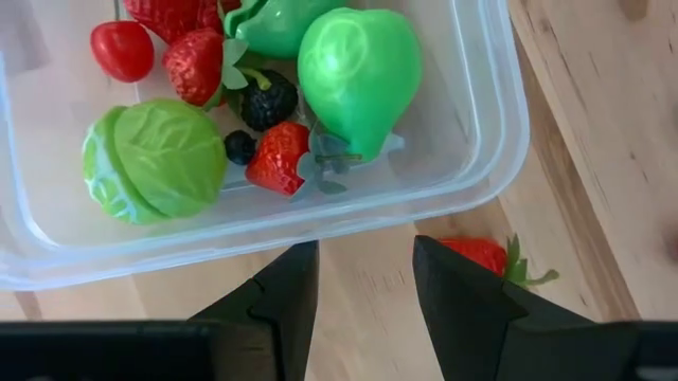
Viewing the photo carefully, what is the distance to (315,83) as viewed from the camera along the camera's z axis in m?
0.13

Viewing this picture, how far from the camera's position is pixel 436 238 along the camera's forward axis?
166 mm

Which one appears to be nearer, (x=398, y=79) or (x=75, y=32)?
(x=398, y=79)

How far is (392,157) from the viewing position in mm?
167

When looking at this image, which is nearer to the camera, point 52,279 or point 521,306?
point 521,306

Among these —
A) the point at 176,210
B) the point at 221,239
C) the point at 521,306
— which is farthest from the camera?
the point at 221,239

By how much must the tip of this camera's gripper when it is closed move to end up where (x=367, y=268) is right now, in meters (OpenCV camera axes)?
(0.002, 0.017, 0.055)

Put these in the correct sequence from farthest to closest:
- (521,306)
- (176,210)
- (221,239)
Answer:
(221,239), (176,210), (521,306)

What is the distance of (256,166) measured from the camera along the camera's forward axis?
14.1cm

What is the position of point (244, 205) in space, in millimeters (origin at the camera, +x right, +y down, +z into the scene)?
(-46, 6, 162)

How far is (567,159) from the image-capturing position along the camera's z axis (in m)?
0.17

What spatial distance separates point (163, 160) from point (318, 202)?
69 millimetres

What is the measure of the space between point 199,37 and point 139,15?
3.2 cm

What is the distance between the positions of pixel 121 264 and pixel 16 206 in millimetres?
56

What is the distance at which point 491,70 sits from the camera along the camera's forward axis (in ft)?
0.56

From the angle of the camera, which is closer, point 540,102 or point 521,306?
point 521,306

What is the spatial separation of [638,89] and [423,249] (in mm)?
170

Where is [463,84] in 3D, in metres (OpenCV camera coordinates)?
(0.061, -0.055, 0.171)

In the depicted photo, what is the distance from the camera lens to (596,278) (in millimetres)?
169

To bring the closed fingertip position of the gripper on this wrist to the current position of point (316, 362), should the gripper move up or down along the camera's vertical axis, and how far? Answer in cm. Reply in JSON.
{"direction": "down", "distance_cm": 6.1}

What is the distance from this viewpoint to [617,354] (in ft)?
0.13

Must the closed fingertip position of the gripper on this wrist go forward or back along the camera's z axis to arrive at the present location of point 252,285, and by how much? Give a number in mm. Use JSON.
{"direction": "back", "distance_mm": 39}

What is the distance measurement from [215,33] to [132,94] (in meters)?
0.06

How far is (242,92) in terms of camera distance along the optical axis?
143 millimetres

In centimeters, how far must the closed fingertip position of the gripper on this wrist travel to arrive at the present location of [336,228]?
5.6

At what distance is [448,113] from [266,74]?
8.9 centimetres

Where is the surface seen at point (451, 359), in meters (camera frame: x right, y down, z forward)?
(0.026, 0.039, 0.080)
